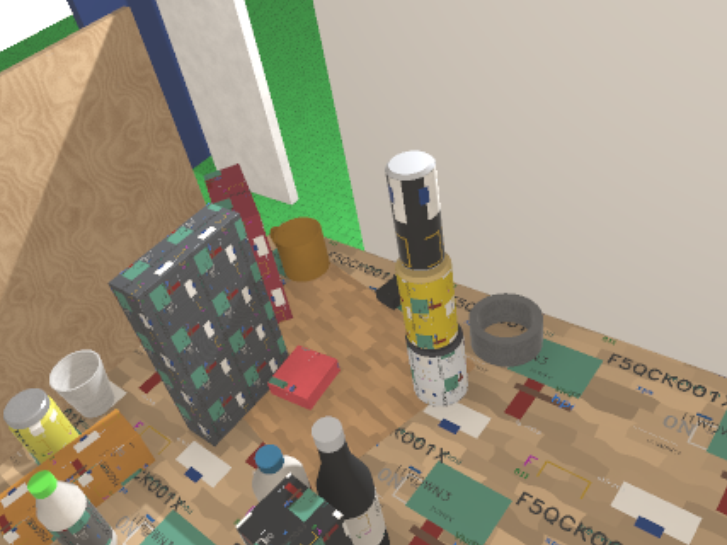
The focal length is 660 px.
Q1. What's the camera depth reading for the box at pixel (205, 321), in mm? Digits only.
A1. 830

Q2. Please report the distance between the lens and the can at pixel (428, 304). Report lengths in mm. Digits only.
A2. 793

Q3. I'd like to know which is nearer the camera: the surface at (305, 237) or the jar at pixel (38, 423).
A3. jar at pixel (38, 423)

